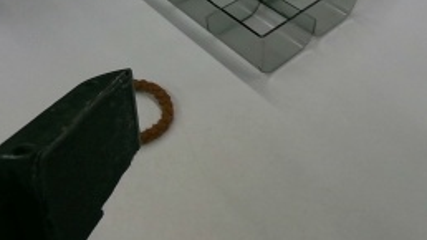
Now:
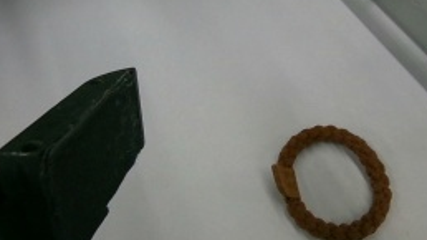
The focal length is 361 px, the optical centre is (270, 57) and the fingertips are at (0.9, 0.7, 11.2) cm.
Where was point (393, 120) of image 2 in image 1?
[182, 72]
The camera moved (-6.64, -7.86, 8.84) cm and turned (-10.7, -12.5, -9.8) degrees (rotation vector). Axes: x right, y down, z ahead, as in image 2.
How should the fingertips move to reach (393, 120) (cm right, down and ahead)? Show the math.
Match in image 1: (182, 72)
Lens distortion: small
With the camera's turn undone = (182, 72) rotated by (10.7, 12.5, 9.8) degrees = (266, -4)
Shift in x = 266 - 393 = -127 px
Pixels from centre = 266 - 270 = -4 px
Depth = (focal length × move right - pixels from centre × move ahead) / shift = (361 × (-6.64) - (-4) × 8.84) / (-127) = (-2397.04 - (-35.36)) / (-127) = -2361.68 / (-127) = 18.6 cm
Right of the camera = (x - centre x) × depth / focal length = (393 - 270) × 18.6 / 361 = 6.3 cm
Down from the camera = (y - centre y) × depth / focal length = (120 - 57) × 18.6 / 361 = 3.2 cm
From the fingertips = (right, down, depth) - fingertips = (6.3, 3.2, 18.6) - (0.9, 0.7, 11.2) = (5.4, 2.5, 7.4) cm
If I closed now, would that point be between the fingertips? no
